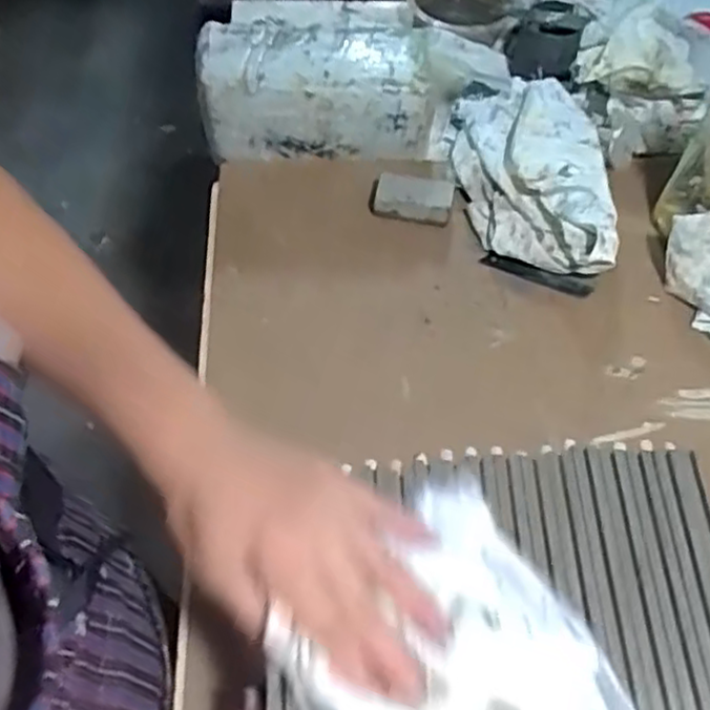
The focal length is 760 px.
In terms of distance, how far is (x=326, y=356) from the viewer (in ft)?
2.120

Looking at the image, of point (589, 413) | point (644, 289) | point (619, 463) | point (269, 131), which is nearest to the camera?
point (619, 463)

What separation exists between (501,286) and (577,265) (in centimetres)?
6.7

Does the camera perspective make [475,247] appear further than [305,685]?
Yes

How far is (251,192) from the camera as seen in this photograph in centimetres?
72.9

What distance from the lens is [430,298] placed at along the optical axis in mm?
666

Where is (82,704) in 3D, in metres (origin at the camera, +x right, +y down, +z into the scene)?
(-0.127, 0.162, 0.354)

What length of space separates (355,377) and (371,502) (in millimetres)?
235

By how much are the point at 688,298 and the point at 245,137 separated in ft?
1.449

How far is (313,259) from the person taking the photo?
2.280ft

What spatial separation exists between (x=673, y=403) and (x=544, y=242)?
0.178 meters

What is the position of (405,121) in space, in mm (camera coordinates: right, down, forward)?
(50, -229, 746)

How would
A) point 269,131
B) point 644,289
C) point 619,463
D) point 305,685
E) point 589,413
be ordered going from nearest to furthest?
point 305,685, point 619,463, point 589,413, point 644,289, point 269,131

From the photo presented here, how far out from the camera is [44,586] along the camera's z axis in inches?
8.93

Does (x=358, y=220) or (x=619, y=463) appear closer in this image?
(x=619, y=463)

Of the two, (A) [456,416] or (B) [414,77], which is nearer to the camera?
(A) [456,416]

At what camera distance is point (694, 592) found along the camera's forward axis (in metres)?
0.416

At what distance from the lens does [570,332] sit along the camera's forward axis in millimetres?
652

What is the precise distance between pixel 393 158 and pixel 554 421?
1.075ft

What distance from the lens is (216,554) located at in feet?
1.183

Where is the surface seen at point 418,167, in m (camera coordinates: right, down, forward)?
(0.063, -0.187, 0.760)

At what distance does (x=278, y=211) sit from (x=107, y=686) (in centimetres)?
45.9

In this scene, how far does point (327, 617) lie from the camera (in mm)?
359
